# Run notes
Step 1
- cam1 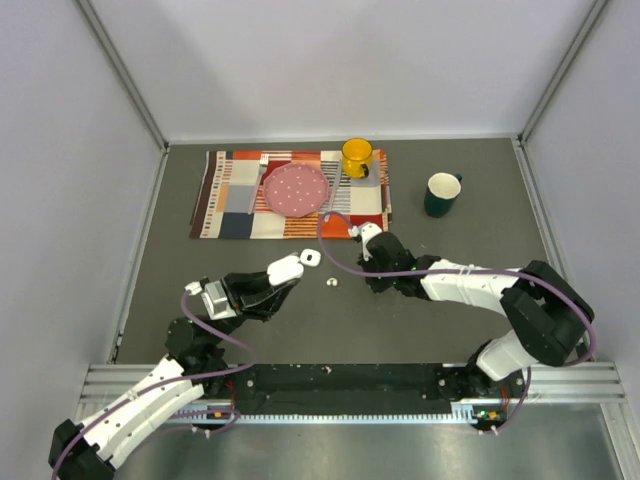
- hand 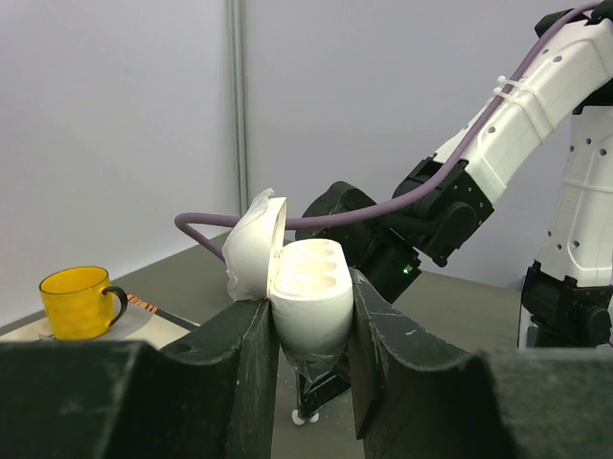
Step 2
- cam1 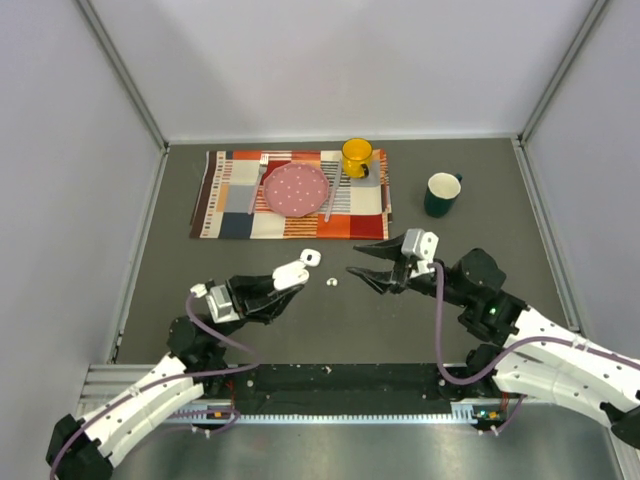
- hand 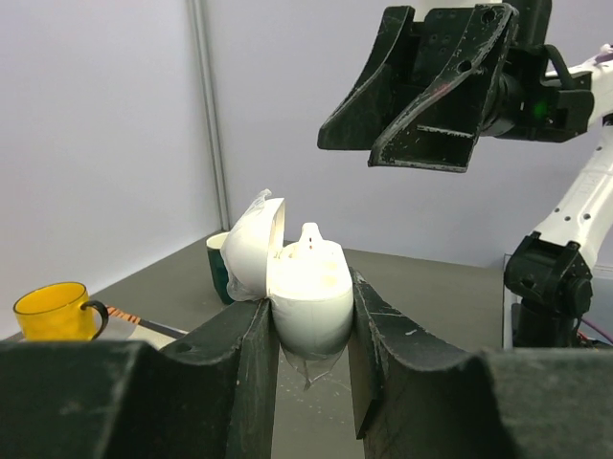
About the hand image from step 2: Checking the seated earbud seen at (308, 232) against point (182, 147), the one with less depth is the seated earbud seen at (308, 232).
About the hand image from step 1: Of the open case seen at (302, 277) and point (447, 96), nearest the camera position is the open case seen at (302, 277).
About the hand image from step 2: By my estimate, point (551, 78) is 326 millimeters from the camera.
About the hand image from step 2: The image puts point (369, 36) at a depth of 754 millimeters.
